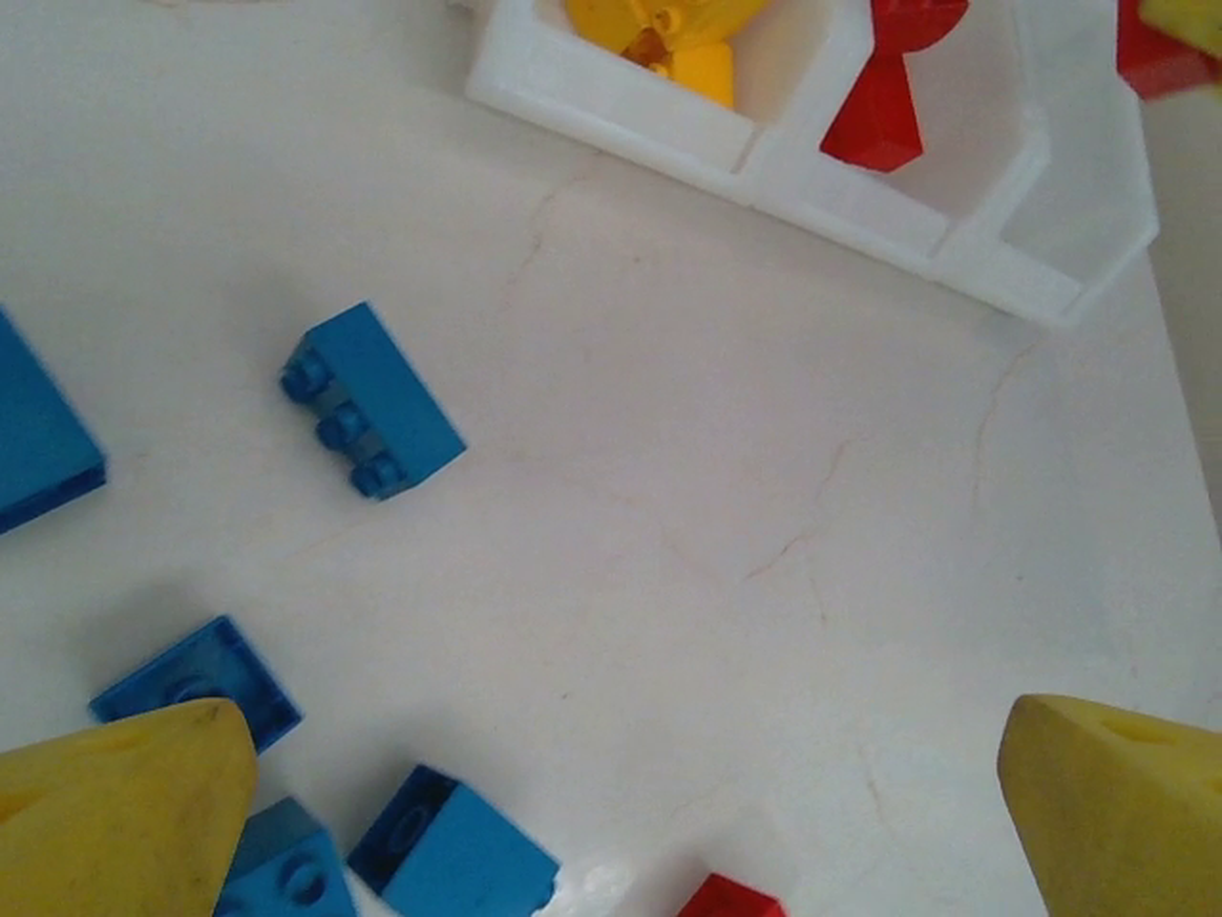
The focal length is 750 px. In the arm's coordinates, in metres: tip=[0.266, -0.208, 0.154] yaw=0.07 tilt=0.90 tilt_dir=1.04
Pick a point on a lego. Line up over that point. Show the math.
Lego: pixel (52, 463)
Going straight down, the gripper lands at: (335, 694)
Error right in the image ≈ -0.070 m
Error up in the image ≈ 0.049 m
Image right, in the arm's axes = (cos(yaw), sin(yaw)) = (cos(0.07), sin(0.07)) = (0.998, 0.070)
Image up, in the arm's axes = (-sin(yaw), cos(yaw)) = (-0.070, 0.998)
Move = error right × image right + error up × image up = -0.070 × (0.998, 0.070) + 0.049 × (-0.070, 0.998) = (-0.073, 0.044) m
Target = tip + move = (0.266, -0.208) + (-0.073, 0.044) = (0.193, -0.164) m
Distance to move = √((-0.073)² + 0.044²) = 0.085 m
Lined up already (within 0.02 m)? 0.085 ≥ 0.02, so no
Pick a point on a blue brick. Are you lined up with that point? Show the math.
Blue brick: pixel (346, 371)
Going straight down, the gripper lands at: (335, 694)
Error right in the image ≈ -0.012 m
Error up in the image ≈ 0.081 m
Image right, in the arm's axes = (cos(yaw), sin(yaw)) = (cos(0.07), sin(0.07)) = (0.998, 0.070)
Image up, in the arm's axes = (-sin(yaw), cos(yaw)) = (-0.070, 0.998)
Move = error right × image right + error up × image up = -0.012 × (0.998, 0.070) + 0.081 × (-0.070, 0.998) = (-0.018, 0.080) m
Target = tip + move = (0.266, -0.208) + (-0.018, 0.080) = (0.248, -0.128) m
Distance to move = √((-0.018)² + 0.080²) = 0.082 m
Lined up (within 0.02 m)? 0.082 ≥ 0.02, so no
